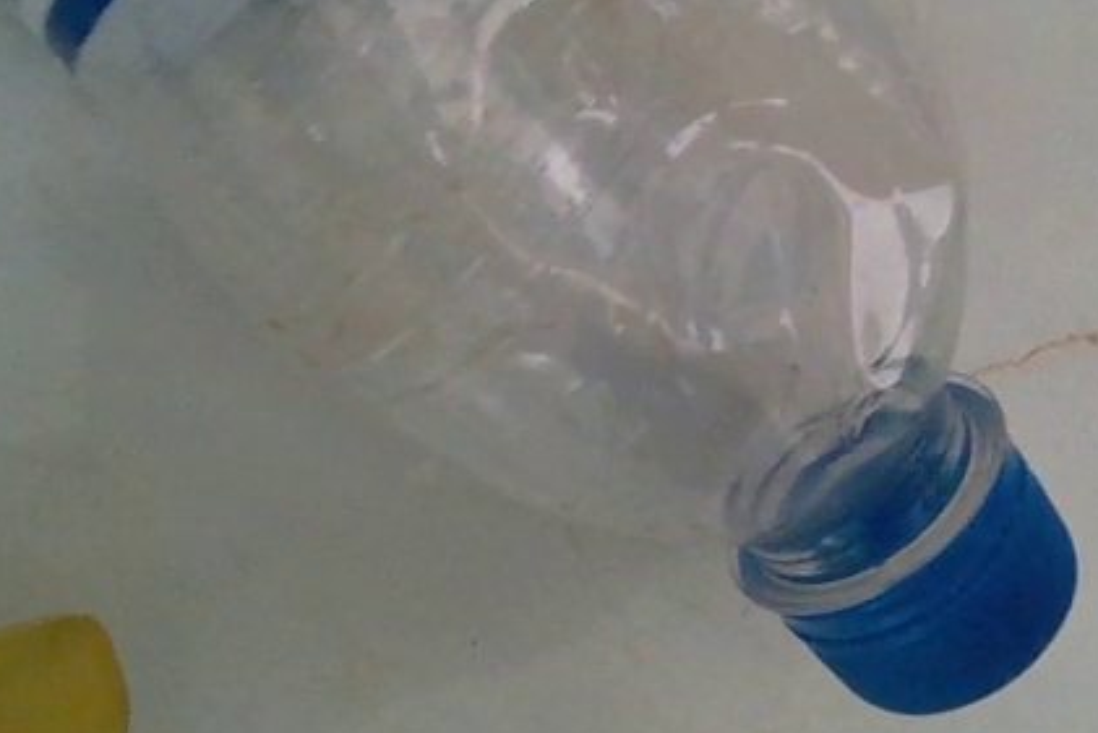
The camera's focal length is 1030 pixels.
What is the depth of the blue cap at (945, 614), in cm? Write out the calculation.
Real span ≈ 2.7 cm
Endpoints: (850, 688), (1062, 524)
Span in pixels = sqrt((1062 - 850)^2 + (688 - 524)^2) = 268 px
Depth = focal length * real span / span in pixels = 1030 * 2.7 / 268 = 10.4 cm
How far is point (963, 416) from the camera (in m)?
0.103
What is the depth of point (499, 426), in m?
0.080
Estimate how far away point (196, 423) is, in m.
0.112
